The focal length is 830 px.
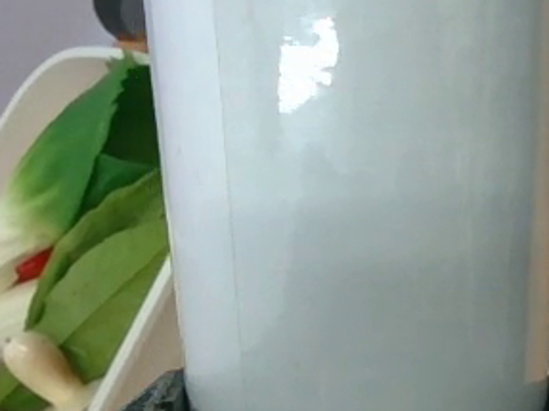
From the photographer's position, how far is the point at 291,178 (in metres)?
0.104

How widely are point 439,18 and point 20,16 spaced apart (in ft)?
2.278

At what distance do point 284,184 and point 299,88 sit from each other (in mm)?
12

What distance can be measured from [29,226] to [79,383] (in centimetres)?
11.8

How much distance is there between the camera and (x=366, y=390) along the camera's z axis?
0.107m

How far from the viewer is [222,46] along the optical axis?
105 millimetres

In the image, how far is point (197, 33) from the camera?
0.351 feet

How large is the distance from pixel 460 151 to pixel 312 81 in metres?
0.020

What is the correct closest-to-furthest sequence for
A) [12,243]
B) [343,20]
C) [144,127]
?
[343,20], [144,127], [12,243]

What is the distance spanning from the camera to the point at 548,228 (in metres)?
0.115

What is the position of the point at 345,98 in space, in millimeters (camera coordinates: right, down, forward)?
(9, -13, 100)

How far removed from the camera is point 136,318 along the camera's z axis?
1.477 feet

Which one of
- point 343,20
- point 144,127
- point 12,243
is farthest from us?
point 12,243

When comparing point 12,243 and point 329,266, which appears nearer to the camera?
point 329,266

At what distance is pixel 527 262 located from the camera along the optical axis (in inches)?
4.35

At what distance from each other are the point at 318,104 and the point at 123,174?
0.417m

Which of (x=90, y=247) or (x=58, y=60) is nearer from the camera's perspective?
(x=90, y=247)

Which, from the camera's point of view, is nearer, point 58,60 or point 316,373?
point 316,373

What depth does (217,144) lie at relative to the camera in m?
0.108

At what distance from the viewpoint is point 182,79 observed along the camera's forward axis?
11.1 centimetres

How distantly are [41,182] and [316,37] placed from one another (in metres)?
0.477

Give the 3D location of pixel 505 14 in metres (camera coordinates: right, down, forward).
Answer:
(0.029, -0.023, 0.102)

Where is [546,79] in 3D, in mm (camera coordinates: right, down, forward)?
(36, -17, 109)
